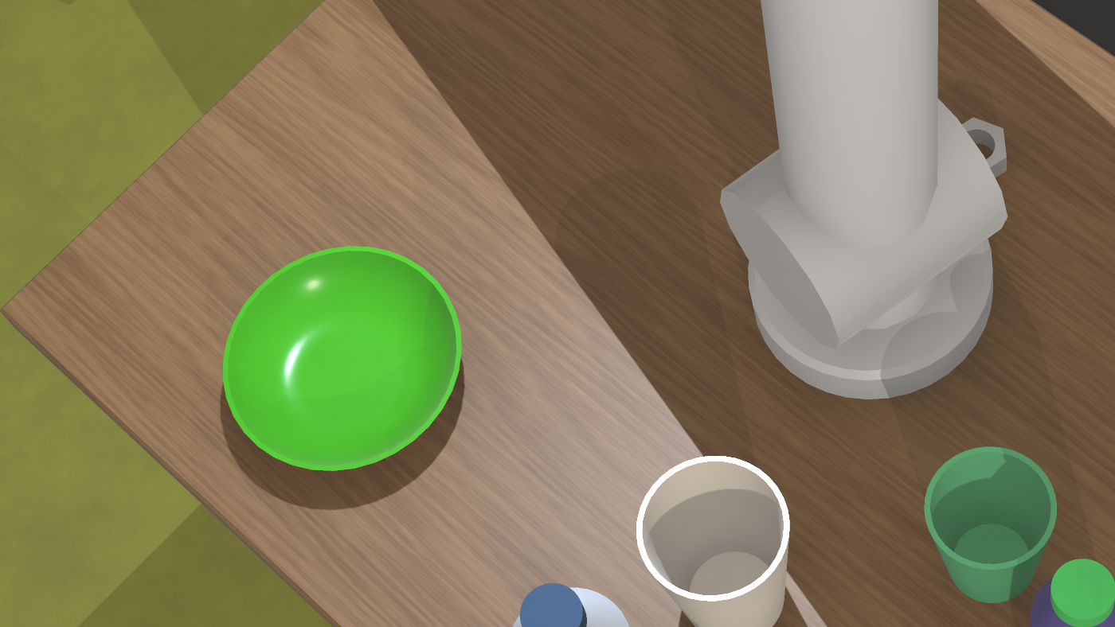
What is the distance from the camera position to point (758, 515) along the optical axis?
130.4cm

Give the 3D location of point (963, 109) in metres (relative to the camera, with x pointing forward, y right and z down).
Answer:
(1.451, 0.235, -0.119)

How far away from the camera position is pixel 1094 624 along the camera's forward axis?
46.48 inches

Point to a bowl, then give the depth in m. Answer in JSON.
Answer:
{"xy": [342, 358], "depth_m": 1.445}

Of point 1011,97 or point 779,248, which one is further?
point 1011,97

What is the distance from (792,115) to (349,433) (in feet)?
1.254

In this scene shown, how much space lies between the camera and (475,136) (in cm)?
149.7

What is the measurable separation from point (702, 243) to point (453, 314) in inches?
5.95

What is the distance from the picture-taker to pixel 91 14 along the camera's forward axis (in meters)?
2.455

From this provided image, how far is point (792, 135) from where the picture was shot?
1.184 meters

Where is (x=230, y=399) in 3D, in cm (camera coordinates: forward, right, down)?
(141.5, -18.5, 4.9)

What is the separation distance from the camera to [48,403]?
2282 millimetres

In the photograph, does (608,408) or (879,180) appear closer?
(879,180)

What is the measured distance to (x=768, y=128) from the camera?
4.813 ft

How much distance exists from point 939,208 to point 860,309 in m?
0.066

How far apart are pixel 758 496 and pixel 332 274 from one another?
311mm

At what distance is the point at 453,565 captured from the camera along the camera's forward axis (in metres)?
1.385
